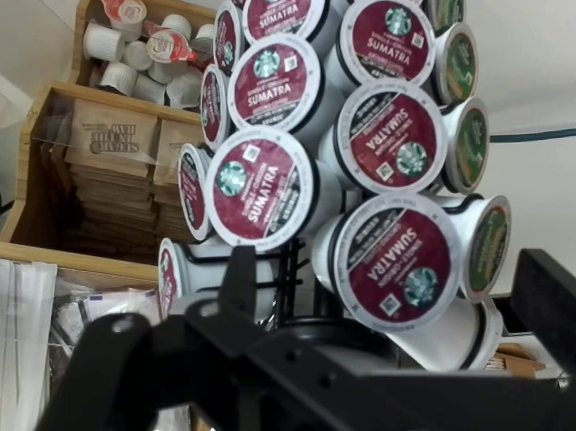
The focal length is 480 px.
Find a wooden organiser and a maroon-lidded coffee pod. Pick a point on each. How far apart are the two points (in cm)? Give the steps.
Wooden organiser: pixel (27, 254), depth ≈ 30.2 cm
Maroon-lidded coffee pod: pixel (399, 262), depth ≈ 17.9 cm
Offset in the image plane ≈ 20.6 cm
Depth offset = 30.2 - 17.9 = 12.3 cm
Straight-line distance = √(offset in the image plane² + depth offset²) = √(20.6² + 12.3²) = 24.0 cm
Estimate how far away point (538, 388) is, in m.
0.09
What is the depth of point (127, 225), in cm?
44.7
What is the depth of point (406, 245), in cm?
18.0
